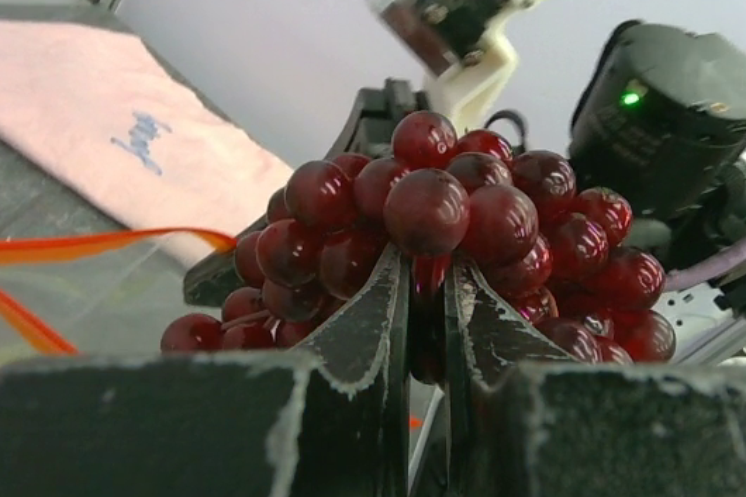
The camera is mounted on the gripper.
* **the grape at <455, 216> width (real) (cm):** 1.9
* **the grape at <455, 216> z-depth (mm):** 120
